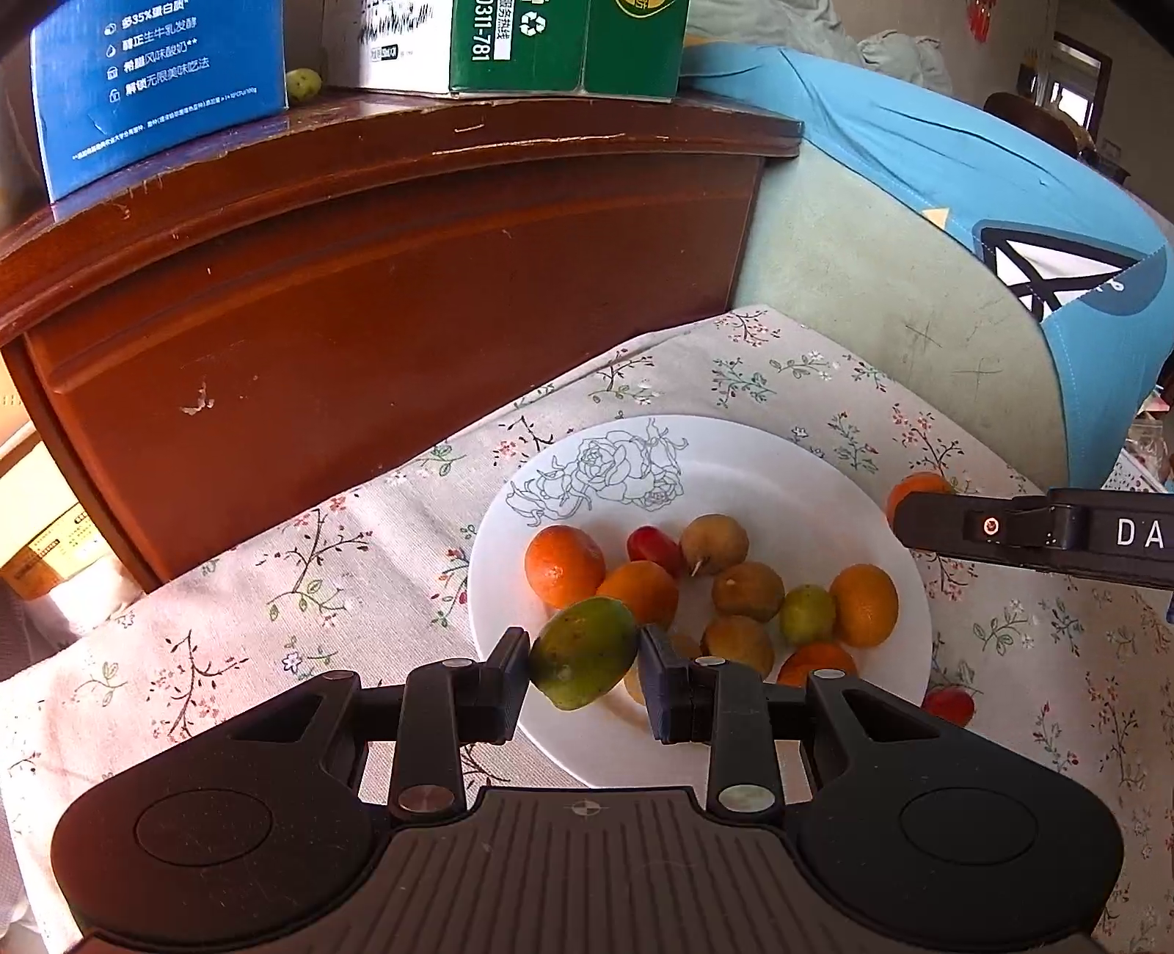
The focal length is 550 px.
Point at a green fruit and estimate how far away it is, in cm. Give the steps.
Location: (585, 650)
Edge pixels: (543, 692), (627, 608)
Size in the image = sqrt((627 - 543)^2 + (692 - 608)^2) = 119 px
Real size: about 3.3 cm
Depth = focal length * real size / size in the image = 550 * 3.3 / 119 = 15.3 cm
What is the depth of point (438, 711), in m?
0.085
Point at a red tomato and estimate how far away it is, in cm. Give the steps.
Location: (654, 544)
Edge pixels: (628, 537), (683, 559)
Size in the image = sqrt((683 - 628)^2 + (559 - 537)^2) = 59 px
Real size: about 2.4 cm
Depth = focal length * real size / size in the image = 550 * 2.4 / 59 = 22.4 cm
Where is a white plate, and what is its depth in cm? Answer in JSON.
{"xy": [613, 478], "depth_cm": 26.2}
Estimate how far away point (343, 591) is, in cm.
21.4
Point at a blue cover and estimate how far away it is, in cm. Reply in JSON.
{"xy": [955, 173], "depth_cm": 23.9}
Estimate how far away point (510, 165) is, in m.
0.207
